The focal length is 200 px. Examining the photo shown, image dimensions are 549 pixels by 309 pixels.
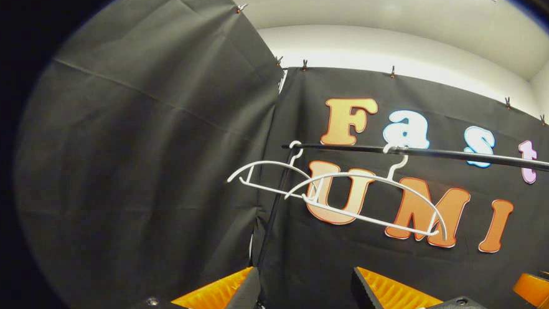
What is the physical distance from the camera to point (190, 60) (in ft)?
1.978

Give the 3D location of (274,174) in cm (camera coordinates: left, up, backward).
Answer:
(0.2, -11.0, -98.6)

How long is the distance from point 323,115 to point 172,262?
38.73 inches

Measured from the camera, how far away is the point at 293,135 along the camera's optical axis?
973 millimetres

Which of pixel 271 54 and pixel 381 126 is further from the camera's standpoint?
pixel 271 54

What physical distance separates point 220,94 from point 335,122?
51.9 centimetres

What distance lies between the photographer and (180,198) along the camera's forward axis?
685 millimetres

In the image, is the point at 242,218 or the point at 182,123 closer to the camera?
the point at 182,123

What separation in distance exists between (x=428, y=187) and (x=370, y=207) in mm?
272

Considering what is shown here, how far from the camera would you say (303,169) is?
866 mm

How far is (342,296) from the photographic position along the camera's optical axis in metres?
0.632

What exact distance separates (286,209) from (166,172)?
22.05 inches

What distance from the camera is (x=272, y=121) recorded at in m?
1.047

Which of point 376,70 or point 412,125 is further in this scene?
point 376,70

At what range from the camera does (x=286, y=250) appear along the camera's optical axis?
82.7 centimetres

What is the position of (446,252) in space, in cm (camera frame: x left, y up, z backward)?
(-74.5, -47.5, -52.3)

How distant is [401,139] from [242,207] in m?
0.836

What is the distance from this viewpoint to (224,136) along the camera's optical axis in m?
0.862

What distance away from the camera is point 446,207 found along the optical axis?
1.880 feet

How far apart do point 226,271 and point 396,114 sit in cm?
113.7

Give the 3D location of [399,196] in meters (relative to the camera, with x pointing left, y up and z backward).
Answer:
(-0.496, -0.181, -0.660)
